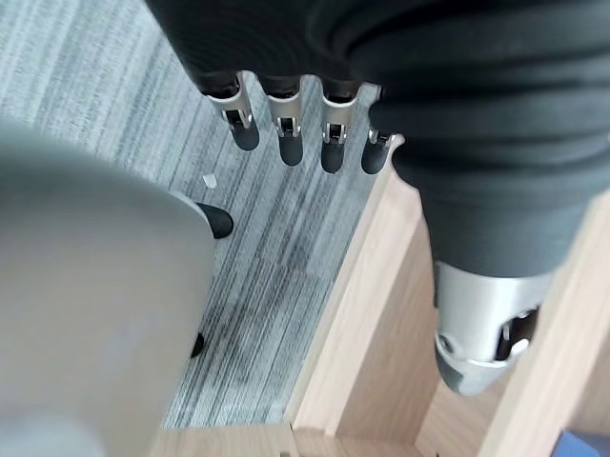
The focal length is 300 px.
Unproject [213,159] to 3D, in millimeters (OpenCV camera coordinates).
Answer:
(-195, -165, 584)

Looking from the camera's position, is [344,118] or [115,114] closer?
[344,118]

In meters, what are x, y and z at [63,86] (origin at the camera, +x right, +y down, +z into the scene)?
(-0.415, -0.262, 0.495)

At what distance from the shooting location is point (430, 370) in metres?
0.727

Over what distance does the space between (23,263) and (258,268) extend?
21.21 inches

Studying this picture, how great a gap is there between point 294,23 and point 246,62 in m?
0.023

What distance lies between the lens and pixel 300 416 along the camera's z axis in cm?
65.2

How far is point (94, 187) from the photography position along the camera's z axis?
13.5 cm

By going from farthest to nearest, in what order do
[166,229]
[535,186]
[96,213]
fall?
[166,229] → [96,213] → [535,186]

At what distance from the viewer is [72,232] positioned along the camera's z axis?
12.0 centimetres

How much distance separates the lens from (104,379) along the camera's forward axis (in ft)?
0.423

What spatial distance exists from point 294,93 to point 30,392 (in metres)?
0.161

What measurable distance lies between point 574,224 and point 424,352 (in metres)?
0.750

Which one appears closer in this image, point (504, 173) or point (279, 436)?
point (504, 173)

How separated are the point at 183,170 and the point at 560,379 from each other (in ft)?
2.077

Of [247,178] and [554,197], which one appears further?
[247,178]

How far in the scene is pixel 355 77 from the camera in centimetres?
6.5

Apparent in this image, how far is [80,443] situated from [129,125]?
0.559 meters

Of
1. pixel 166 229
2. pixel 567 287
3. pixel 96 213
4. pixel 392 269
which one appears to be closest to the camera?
pixel 96 213

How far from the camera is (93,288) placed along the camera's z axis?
0.411ft

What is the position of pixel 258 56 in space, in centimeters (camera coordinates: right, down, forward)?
(-1.3, -4.4, 7.1)

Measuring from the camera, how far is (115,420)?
0.136 metres

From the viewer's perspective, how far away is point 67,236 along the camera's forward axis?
0.118 metres
